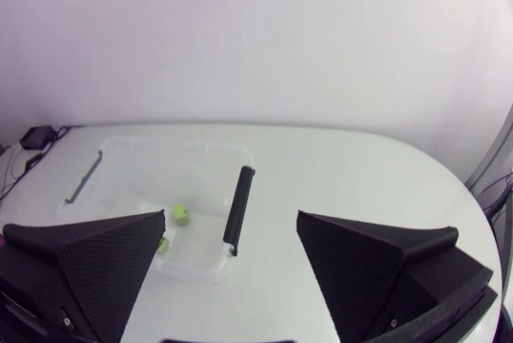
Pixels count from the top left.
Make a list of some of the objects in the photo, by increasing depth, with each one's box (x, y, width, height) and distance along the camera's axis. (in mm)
green block: [174, 204, 16, 22], 405 mm
clear plastic container: [57, 137, 197, 145], 415 mm

